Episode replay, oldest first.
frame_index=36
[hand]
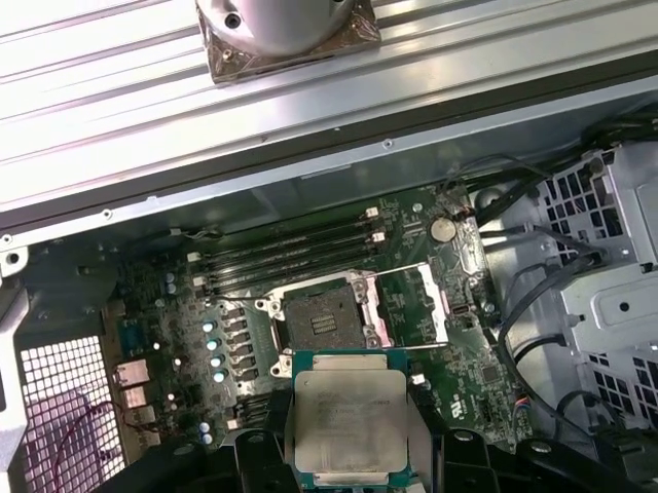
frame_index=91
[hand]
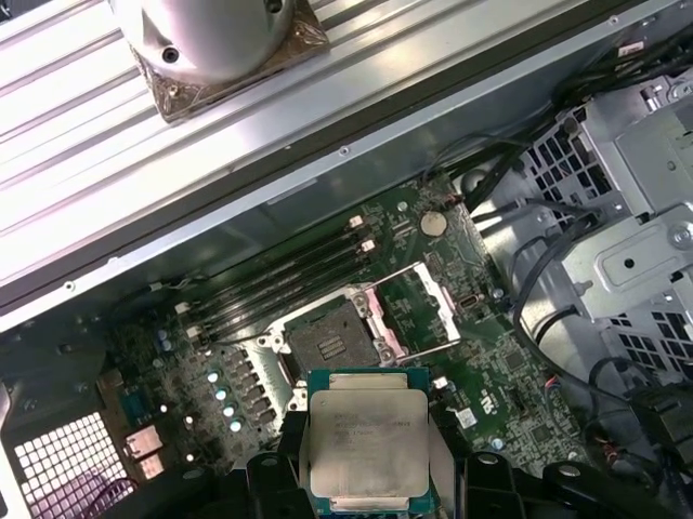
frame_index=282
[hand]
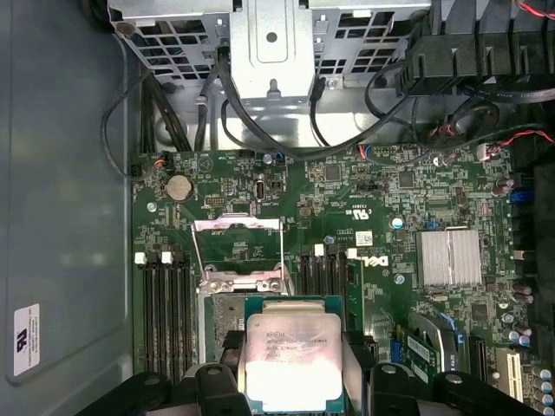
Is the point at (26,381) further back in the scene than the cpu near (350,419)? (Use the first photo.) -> yes
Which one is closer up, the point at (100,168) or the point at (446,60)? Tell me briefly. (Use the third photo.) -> The point at (446,60), by the look of it.
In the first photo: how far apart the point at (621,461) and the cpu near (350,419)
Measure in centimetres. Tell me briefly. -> Looks like 21.2 centimeters.
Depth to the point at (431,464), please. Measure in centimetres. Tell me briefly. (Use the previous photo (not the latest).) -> It's about 14.8 centimeters away.
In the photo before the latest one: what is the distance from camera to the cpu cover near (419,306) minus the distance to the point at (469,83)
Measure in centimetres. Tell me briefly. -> Something like 14.1 centimeters.
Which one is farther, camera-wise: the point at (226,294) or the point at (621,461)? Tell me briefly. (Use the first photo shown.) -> The point at (226,294) sits farther back.
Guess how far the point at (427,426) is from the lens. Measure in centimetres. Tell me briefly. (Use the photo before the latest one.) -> It's roughly 15.3 centimeters from the lens.
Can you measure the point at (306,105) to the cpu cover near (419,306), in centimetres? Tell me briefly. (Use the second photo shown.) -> Somewhere around 19.8 centimeters.
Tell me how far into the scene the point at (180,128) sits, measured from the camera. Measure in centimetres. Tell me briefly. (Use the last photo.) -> Somewhere near 29.1 centimeters.
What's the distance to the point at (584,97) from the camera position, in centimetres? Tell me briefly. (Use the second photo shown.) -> 27.0 centimeters, roughly.
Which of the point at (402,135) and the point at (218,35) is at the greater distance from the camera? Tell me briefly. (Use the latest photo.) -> The point at (402,135) is farther.
